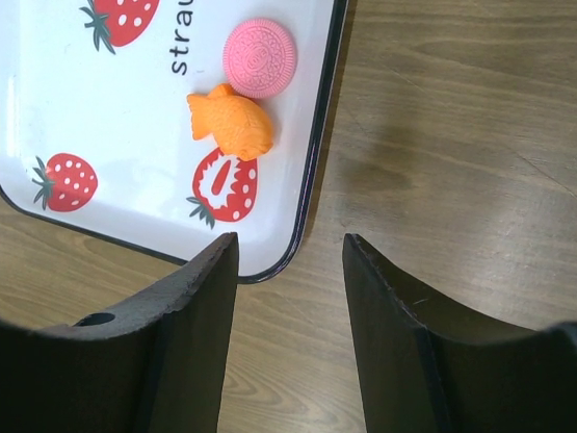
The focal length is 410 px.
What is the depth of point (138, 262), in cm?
30.8
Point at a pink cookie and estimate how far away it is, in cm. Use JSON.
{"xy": [259, 52], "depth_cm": 23.2}
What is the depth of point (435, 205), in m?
0.228
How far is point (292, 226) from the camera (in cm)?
24.2
